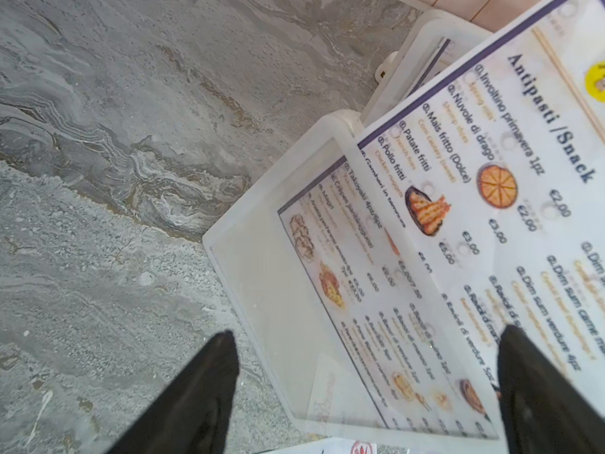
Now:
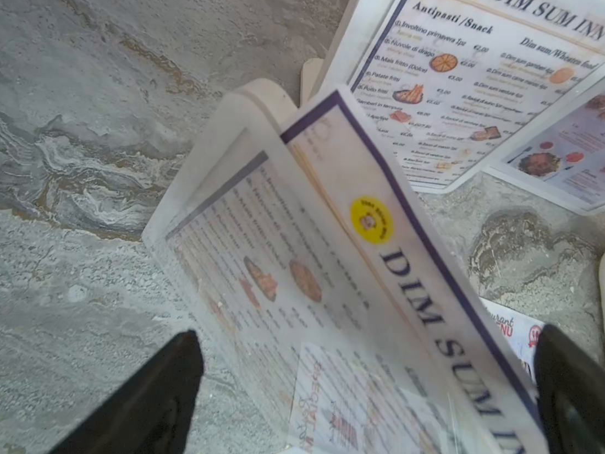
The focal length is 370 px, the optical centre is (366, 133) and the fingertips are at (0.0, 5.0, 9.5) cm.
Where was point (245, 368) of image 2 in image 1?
[272, 363]
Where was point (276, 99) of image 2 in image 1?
[353, 120]
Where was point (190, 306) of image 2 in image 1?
[233, 302]
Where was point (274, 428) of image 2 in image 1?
[292, 420]
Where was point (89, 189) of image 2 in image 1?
[165, 195]
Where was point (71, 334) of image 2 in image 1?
[138, 312]
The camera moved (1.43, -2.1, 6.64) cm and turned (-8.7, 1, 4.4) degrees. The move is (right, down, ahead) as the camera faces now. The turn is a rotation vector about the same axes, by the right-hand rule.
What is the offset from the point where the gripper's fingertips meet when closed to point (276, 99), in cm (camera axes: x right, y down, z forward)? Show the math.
Match in image 1: (353, 120)
Lens distortion: small
With the camera's turn undone = (353, 120) rotated by (8.7, -1, -4.4) degrees = (343, 64)
Shift in x = 343 - 276 = 67 px
Pixels from centre = 343 - 366 = -23 px
Depth = (focal length * move right - pixels from centre * move ahead) / shift = (370 * 1.43 - (-23) * 6.64) / 67 = (529.1 - (-152.72)) / 67 = 681.82 / 67 = 10.2 cm
Right of the camera = (x - centre x) * depth / focal length = (276 - 366) * 10.2 / 370 = -2.5 cm
Down from the camera = (y - centre y) * depth / focal length = (99 - 133) * 10.2 / 370 = -0.9 cm
From the fingertips = (right, down, depth) - fingertips = (-2.5, -0.9, 10.2) - (0.0, 5.0, 9.5) = (-2.5, -5.9, 0.7) cm
Would the fingertips close on that exact spot? no
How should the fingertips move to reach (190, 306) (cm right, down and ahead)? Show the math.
Match in image 1: (233, 302)
Lens distortion: small
With the camera's turn undone = (233, 302) rotated by (8.7, -1, -4.4) degrees = (244, 248)
Shift in y = 248 - 306 = -58 px
Pixels from centre = 248 - 133 = 115 px
Depth = (focal length * move down - pixels from centre * move ahead) / shift = (370 * (-2.1) - 115 * 6.64) / (-58) = (-777 - 763.6) / (-58) = -1540.6 / (-58) = 26.6 cm
Right of the camera ~ -12.7 cm
Down from the camera ~ 11.6 cm
From the fingertips = (right, down, depth) - fingertips = (-12.7, 11.6, 26.6) - (0.0, 5.0, 9.5) = (-12.7, 6.6, 17.1) cm
Would the fingertips close on that exact spot? no
